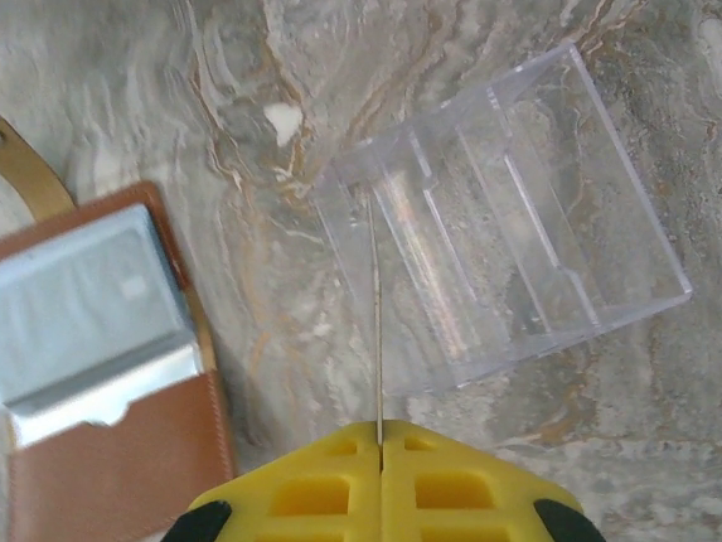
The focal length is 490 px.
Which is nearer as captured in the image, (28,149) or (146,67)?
(28,149)

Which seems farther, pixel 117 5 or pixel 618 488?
pixel 117 5

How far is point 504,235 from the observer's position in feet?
0.773

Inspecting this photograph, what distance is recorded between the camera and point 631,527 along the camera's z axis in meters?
0.223

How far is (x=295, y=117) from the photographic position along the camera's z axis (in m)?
0.245

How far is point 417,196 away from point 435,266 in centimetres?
3.6

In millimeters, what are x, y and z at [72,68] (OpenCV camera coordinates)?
(-149, -104, 254)

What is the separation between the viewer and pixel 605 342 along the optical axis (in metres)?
0.230

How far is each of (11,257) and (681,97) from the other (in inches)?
13.36

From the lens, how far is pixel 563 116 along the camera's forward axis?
23.8 cm

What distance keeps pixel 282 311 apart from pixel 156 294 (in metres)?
0.058

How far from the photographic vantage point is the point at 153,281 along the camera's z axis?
228 millimetres

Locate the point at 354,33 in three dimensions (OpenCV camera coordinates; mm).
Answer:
(-3, -121, 247)

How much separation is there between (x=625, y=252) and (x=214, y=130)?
8.29 inches

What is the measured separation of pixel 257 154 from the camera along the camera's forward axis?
0.245 metres

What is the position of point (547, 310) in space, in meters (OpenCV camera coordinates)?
(0.089, 0.019, 0.232)

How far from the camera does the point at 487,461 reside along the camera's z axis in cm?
7.3

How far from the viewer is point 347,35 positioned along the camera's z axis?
0.247 metres

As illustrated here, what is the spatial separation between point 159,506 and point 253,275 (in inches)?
4.18

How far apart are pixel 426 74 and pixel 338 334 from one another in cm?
13.6
